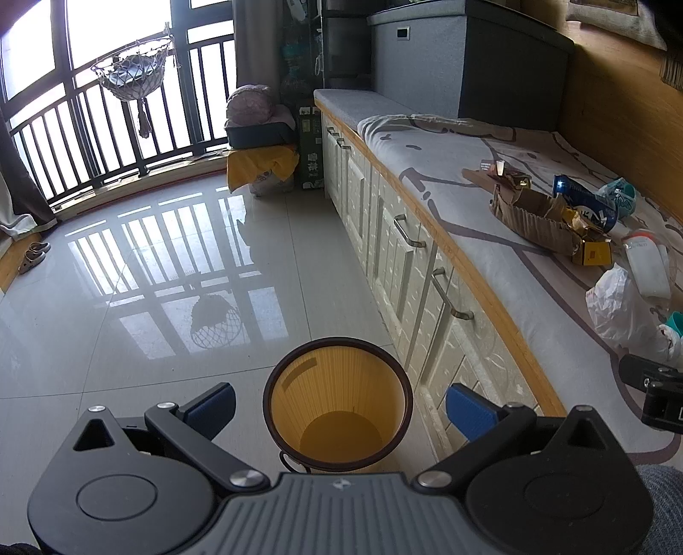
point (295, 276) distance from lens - 1.115 m
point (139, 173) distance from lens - 1.719 m
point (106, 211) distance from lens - 1.653 m
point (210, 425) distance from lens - 0.112 m
